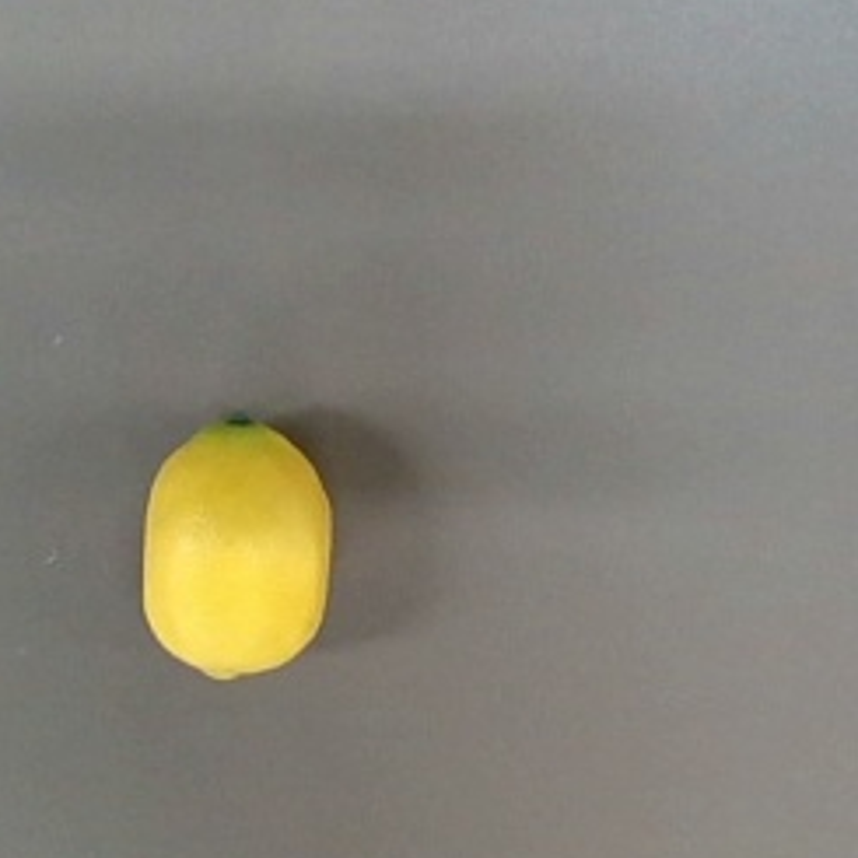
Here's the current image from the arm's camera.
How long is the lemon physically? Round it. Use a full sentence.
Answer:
Measured end to end, the lemon is approximately 9cm.
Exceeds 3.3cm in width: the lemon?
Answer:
yes
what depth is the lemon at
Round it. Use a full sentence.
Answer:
The camera's distance to the lemon comes out to 43cm.
